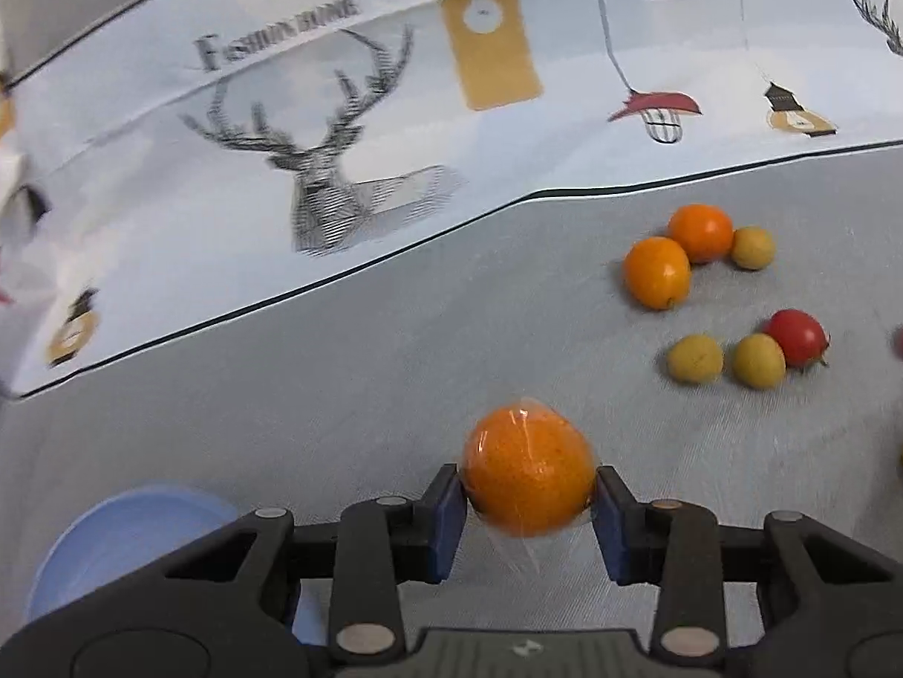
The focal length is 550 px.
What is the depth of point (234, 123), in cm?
37.2
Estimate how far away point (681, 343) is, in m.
0.27
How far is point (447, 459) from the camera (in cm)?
25.9
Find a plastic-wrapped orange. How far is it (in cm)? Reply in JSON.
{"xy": [529, 470], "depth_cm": 13.4}
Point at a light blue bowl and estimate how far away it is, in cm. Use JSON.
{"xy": [116, 540], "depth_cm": 21.7}
